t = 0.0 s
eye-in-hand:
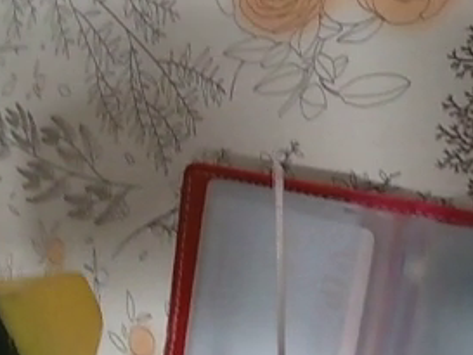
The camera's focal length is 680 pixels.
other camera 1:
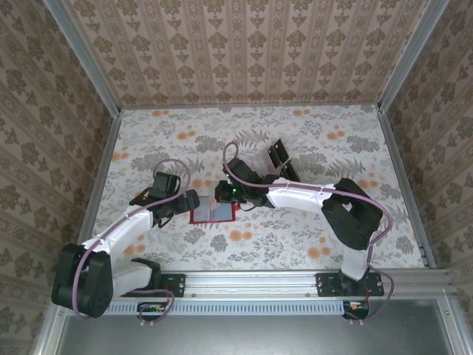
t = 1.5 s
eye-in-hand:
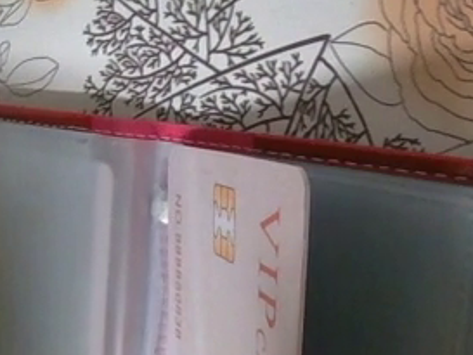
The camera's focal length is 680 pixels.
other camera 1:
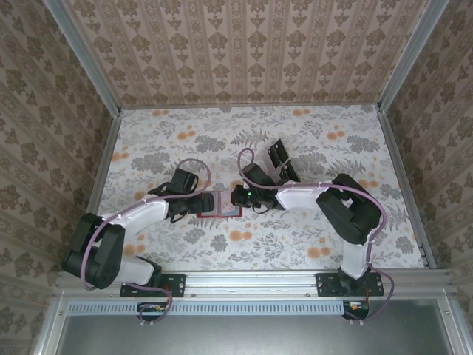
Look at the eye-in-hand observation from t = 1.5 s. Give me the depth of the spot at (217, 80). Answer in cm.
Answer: 12.6
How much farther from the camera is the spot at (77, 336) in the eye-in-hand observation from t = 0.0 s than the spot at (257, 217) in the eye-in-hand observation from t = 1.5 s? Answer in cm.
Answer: 5.5
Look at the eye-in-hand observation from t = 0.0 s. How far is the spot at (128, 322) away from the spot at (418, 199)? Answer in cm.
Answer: 11.6
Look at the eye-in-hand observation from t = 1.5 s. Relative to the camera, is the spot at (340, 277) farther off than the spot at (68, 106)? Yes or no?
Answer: No.
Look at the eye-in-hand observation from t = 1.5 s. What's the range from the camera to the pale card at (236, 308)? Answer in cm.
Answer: 9.9
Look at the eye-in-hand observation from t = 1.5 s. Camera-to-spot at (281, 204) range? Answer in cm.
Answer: 8.8
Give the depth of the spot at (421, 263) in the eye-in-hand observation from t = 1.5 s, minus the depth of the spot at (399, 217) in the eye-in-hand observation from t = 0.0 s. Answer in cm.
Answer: -7.1
